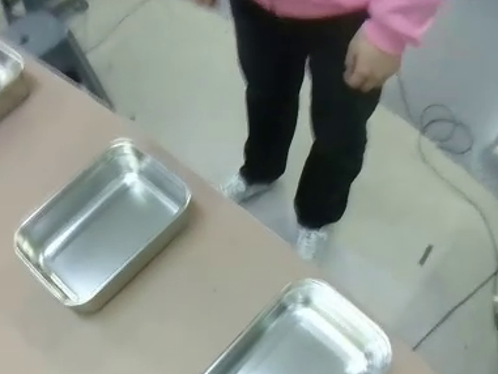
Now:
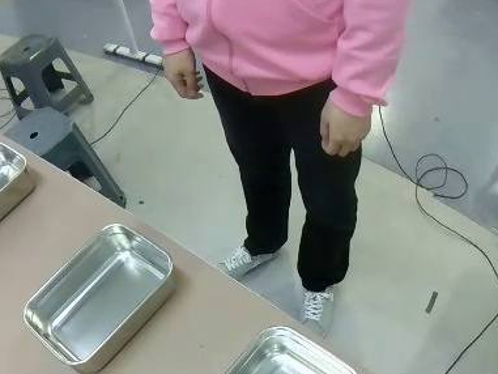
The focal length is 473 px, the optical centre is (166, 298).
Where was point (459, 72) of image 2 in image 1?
[474, 28]
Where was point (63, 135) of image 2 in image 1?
[56, 42]
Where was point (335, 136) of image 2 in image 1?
[361, 69]
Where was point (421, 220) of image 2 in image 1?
[422, 169]
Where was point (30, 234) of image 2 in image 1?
[23, 148]
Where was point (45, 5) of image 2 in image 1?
out of view
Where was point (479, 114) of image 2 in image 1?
[490, 73]
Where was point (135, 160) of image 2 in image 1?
[128, 74]
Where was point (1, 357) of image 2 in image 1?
out of view
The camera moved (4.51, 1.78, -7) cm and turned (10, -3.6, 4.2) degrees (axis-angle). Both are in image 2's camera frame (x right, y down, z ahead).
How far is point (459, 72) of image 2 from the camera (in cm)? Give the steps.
In image 1: (474, 28)
Lens distortion: too large to triangulate
Depth by eye ≈ 186.9 cm
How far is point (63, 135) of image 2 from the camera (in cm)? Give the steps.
In image 1: (56, 42)
Lens distortion: too large to triangulate
Depth by eye ≈ 156.0 cm
